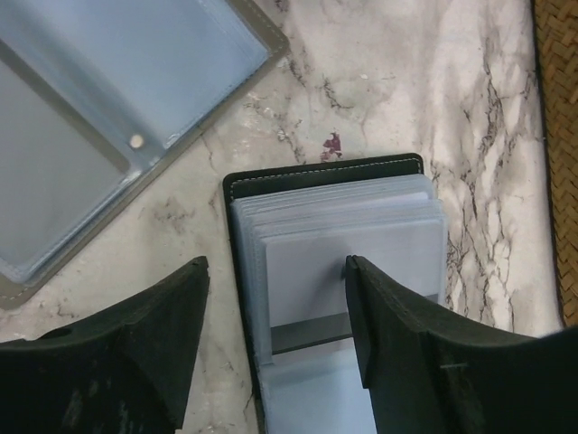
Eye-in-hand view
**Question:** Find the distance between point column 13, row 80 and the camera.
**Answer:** 4.9 inches

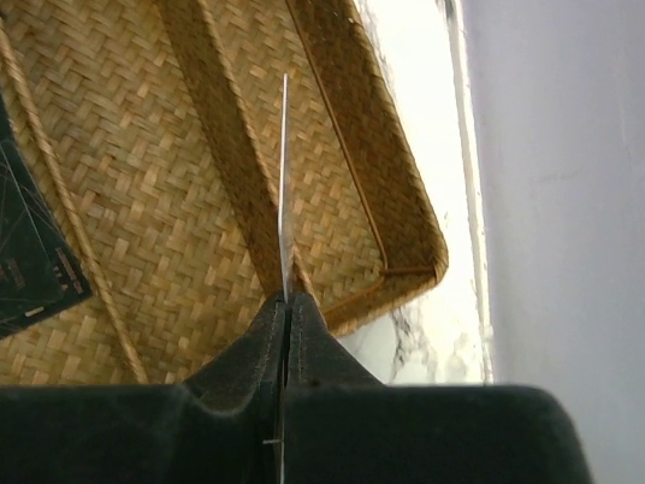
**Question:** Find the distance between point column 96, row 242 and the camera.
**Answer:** 9.4 inches

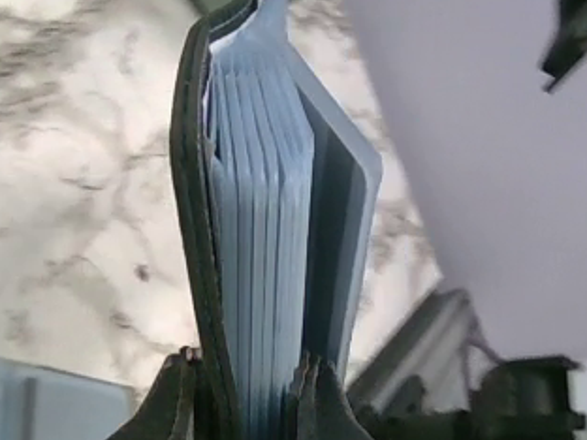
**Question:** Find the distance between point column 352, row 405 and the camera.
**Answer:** 21.2 inches

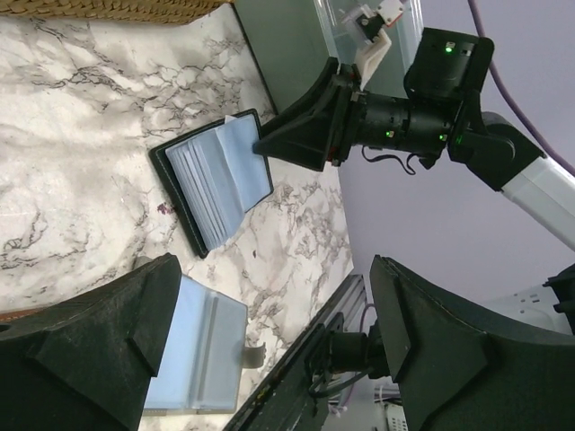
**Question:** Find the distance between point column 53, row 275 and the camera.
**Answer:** 7.9 inches

